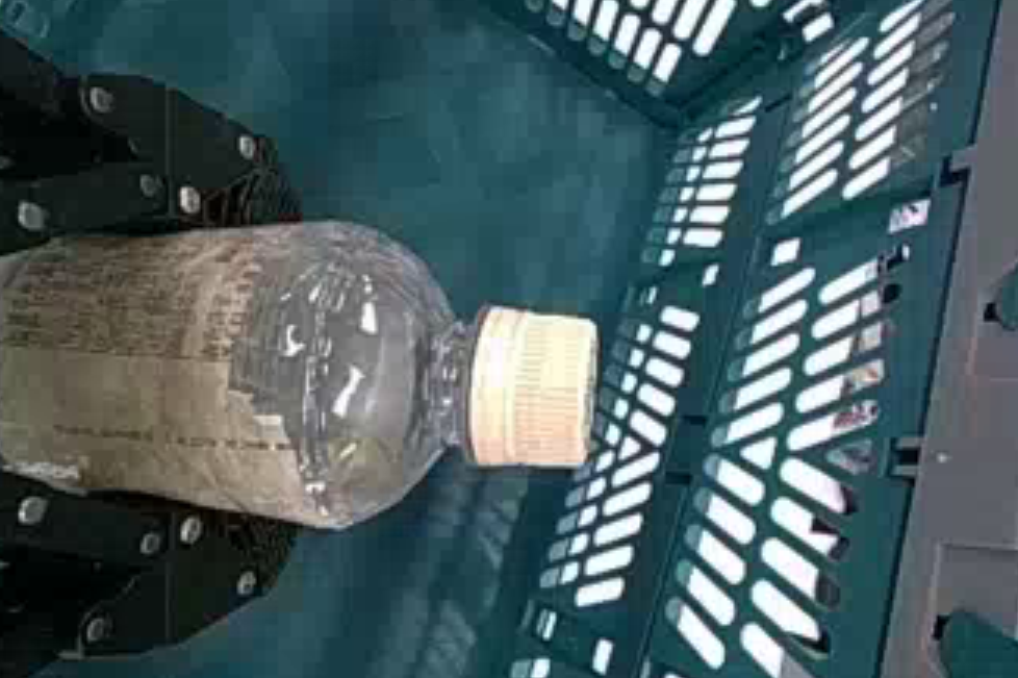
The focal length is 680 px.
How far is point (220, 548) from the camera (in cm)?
14.8
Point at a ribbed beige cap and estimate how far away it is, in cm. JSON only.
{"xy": [535, 388], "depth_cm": 13.6}
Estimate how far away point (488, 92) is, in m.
0.366
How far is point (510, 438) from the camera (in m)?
0.138
